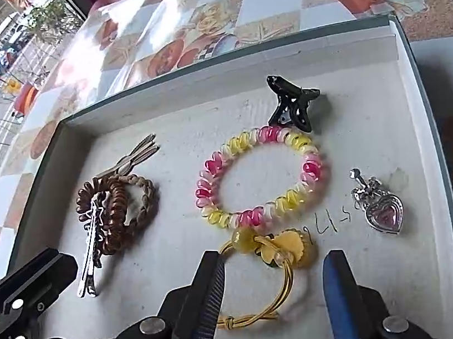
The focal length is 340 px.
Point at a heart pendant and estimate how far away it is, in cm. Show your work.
Location: (386, 214)
Opposite edges: (383, 195), (383, 231)
Apparent size = 231 − 195 = 36 px
Physical size ≈ 1.7 cm
Distance from the camera = focal length × physical size ÷ apparent size = 340 × 1.7 ÷ 36 = 16.1 cm
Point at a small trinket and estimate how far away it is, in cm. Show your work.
Location: (294, 98)
Opposite edges: (285, 126), (293, 84)
Apparent size = √((293 − 285)² + (126 − 84)²) = 43 px
Physical size ≈ 2.4 cm
Distance from the camera = focal length × physical size ÷ apparent size = 340 × 2.4 ÷ 43 = 19.0 cm
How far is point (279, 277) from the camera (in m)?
0.156
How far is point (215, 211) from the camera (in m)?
0.180
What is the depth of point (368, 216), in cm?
15.3
